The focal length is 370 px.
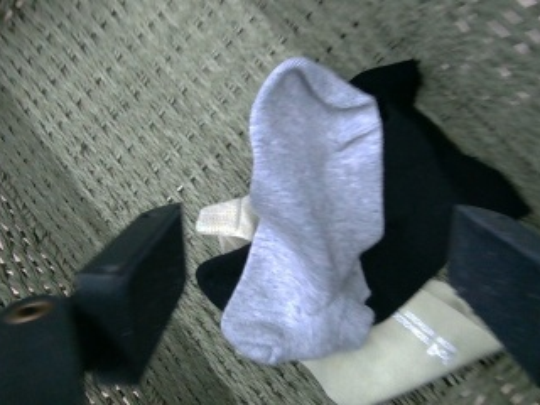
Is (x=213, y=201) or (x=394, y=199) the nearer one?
(x=394, y=199)

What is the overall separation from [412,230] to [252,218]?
0.268ft

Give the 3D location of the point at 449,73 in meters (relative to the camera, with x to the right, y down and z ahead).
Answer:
(0.093, -0.066, 0.184)

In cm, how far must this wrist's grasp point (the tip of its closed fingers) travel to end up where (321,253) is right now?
3.4

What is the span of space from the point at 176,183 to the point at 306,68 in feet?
0.398

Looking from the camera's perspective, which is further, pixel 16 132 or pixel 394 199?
pixel 16 132

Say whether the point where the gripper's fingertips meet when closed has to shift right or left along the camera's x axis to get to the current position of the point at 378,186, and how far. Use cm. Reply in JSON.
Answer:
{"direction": "right", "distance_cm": 3.7}

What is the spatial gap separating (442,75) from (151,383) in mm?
245

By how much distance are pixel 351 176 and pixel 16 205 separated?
22.7cm

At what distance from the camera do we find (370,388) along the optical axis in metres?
0.180

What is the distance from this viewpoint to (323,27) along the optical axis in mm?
218

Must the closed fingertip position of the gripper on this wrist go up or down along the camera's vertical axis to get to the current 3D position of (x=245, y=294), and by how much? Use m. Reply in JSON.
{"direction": "down", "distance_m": 0.031}

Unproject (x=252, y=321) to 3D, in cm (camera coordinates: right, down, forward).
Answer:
(-0.7, 5.2, 15.9)

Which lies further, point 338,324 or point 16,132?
point 16,132

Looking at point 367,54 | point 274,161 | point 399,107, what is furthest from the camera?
point 367,54

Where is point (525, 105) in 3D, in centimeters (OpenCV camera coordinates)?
(11.2, -4.2, 15.4)

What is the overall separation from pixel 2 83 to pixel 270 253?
24.8 centimetres

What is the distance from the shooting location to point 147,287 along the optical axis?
7.2 cm

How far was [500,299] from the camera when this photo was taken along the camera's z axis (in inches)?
2.94

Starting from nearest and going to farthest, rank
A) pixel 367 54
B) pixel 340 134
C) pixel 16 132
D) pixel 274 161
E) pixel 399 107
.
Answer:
1. pixel 274 161
2. pixel 340 134
3. pixel 399 107
4. pixel 367 54
5. pixel 16 132

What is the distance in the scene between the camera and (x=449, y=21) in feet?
0.509

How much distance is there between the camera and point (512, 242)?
72 mm

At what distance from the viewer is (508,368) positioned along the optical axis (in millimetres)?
169

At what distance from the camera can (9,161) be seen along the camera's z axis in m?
0.263

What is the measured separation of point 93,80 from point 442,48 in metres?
0.218

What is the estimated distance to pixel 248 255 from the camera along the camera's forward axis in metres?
0.155

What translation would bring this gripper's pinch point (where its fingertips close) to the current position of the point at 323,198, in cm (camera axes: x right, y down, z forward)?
(0.9, -1.0, 4.1)
